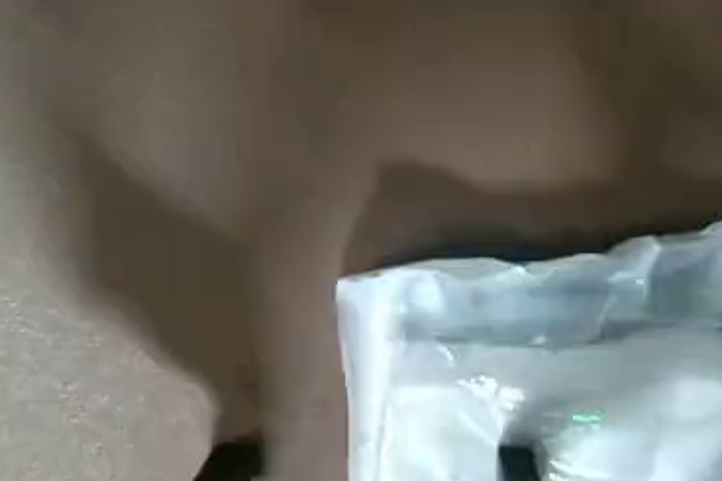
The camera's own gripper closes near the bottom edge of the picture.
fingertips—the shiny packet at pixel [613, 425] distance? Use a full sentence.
Distance from the claw tips to the shiny packet at pixel [613, 425] is estimated at 1.9 in.
